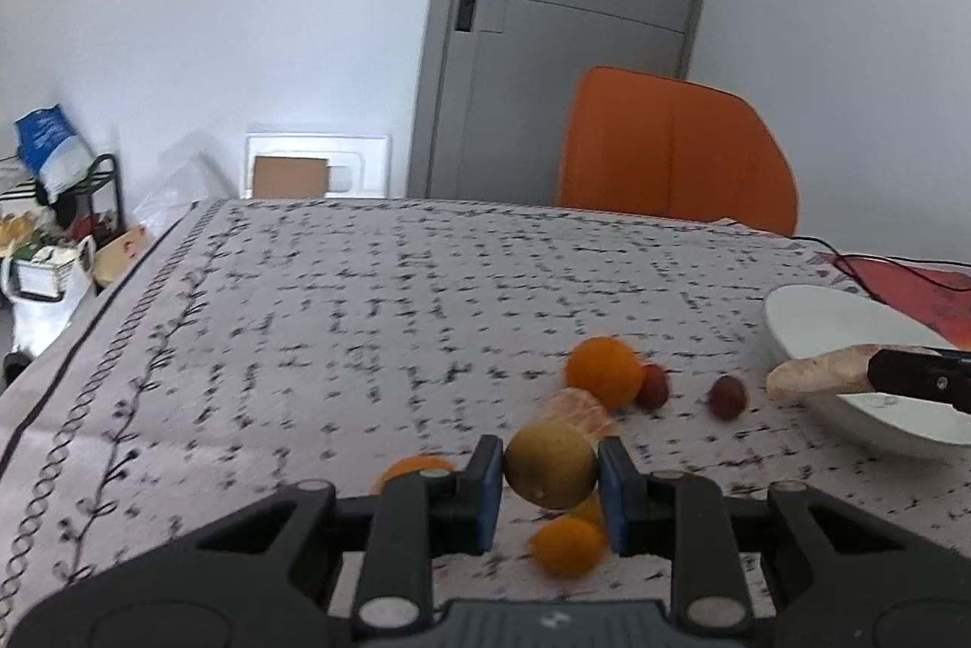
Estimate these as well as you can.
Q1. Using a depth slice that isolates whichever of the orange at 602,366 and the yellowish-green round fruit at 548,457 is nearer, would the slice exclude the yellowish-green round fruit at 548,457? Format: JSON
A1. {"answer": "no"}

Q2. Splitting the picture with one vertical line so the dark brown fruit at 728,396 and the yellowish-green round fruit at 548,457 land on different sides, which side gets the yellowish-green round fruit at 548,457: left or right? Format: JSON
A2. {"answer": "left"}

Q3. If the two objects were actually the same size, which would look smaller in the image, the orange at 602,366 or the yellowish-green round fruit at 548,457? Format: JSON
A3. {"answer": "the orange"}

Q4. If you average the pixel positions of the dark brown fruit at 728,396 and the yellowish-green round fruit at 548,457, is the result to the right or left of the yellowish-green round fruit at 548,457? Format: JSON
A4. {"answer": "right"}

